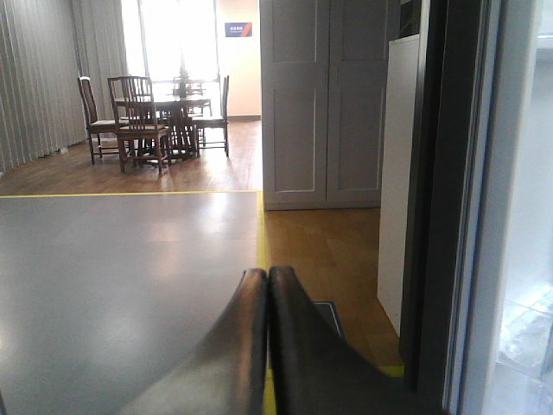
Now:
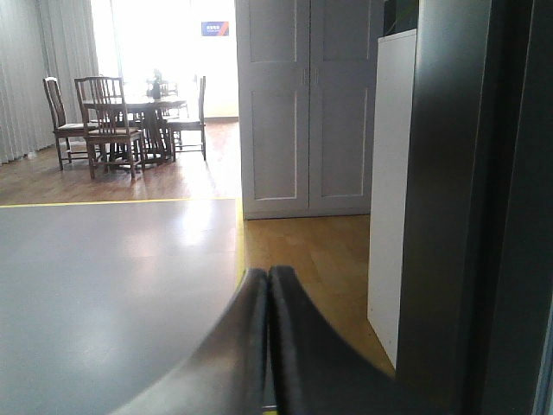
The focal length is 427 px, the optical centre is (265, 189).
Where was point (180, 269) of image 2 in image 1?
[206, 252]
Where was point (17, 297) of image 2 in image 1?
[61, 273]
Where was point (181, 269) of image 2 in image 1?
[206, 252]
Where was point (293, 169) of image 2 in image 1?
[311, 164]
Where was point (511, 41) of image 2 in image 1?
[438, 53]
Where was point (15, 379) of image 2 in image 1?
[64, 338]
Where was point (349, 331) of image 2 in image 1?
[360, 307]
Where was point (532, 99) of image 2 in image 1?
[448, 89]
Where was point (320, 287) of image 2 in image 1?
[334, 270]
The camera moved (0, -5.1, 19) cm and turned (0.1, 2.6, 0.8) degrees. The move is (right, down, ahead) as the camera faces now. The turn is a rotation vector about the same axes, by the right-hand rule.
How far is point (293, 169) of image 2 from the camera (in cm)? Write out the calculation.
In image 1: (311, 164)
Lens distortion: small
Corrected for the turn = (311, 164) rotated by (-0.1, -2.6, -0.8) degrees = (291, 164)
Parallax in y = 164 - 169 = -5 px, too small to triangulate
Estimated depth ≈ 304.8 cm
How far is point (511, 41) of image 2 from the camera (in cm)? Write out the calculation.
In image 1: (438, 53)
Lens distortion: small
Corrected for the turn = (438, 53) rotated by (-0.1, -2.6, -0.8) degrees = (414, 54)
Parallax in x = 414 - 511 = -97 px
Pixels from centre = 414 - 265 = 149 px
Depth = (focal length * move right - pixels from centre * move ahead) / parallax = (427 * 0 - 149 * 19) / (-97) = (0 - 2831) / (-97) = -2831 / (-97) = 29.2 cm
